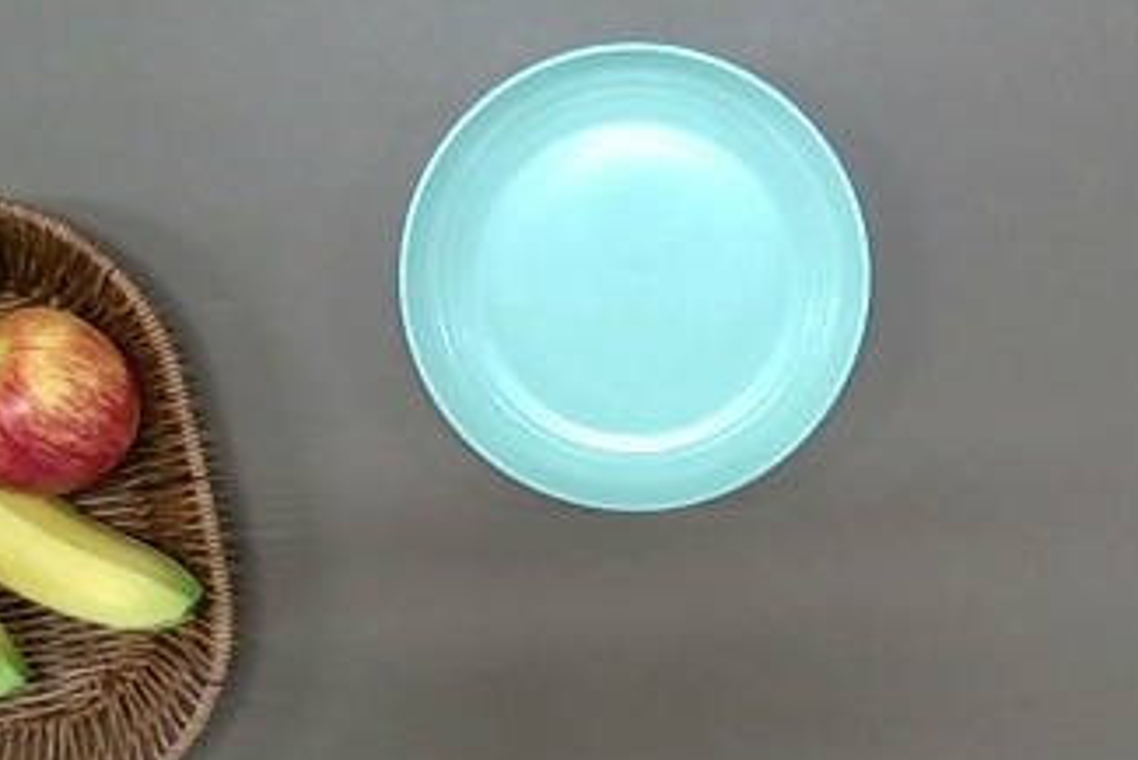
The pale mint-green round plate is roughly 198 millimeters across.
The image puts the pale mint-green round plate at a depth of 589 millimeters.
